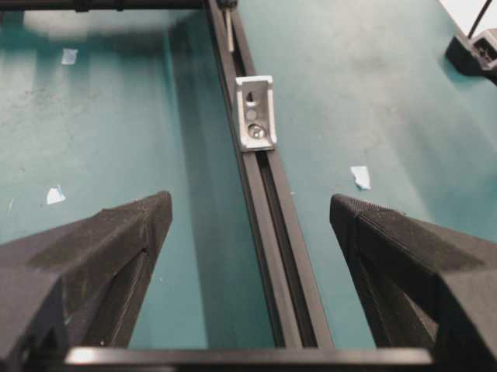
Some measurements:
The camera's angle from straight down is 39°.
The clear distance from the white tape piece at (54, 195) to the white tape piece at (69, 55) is 4 in.
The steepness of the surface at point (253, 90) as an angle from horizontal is 87°.
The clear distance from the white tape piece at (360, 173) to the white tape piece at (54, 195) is 7 in.
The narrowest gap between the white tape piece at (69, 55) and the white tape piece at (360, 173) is 8 in.
